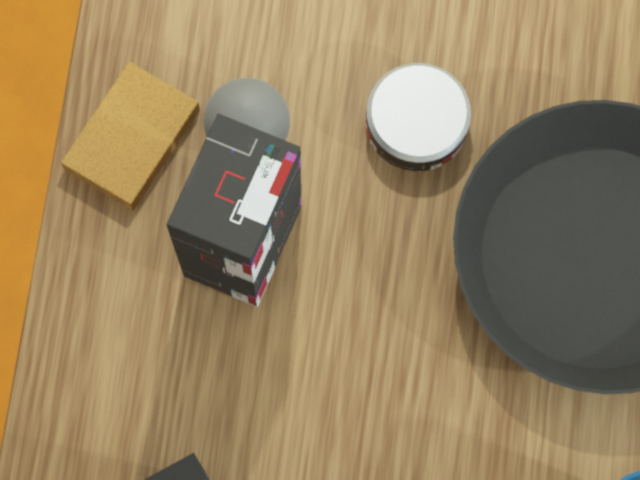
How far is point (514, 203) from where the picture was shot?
4.368 feet

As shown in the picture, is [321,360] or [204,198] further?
[321,360]

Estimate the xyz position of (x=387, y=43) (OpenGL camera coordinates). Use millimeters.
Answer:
(57, 166, -1369)

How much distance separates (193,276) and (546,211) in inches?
11.55

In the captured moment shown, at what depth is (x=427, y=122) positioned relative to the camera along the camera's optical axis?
51.78 inches

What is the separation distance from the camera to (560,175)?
4.388 ft

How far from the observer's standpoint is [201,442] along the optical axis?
128.6 centimetres

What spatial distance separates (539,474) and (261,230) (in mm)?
315

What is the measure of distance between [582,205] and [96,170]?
398 mm

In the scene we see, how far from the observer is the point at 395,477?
1280 millimetres

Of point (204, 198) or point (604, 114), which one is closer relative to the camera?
point (204, 198)

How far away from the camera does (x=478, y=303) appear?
4.202 feet

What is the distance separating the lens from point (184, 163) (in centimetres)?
134.2

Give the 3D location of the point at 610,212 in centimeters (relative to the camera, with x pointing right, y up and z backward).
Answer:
(23.8, 2.3, -133.0)

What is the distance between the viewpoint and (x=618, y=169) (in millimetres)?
1339

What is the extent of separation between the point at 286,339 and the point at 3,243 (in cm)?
103.8
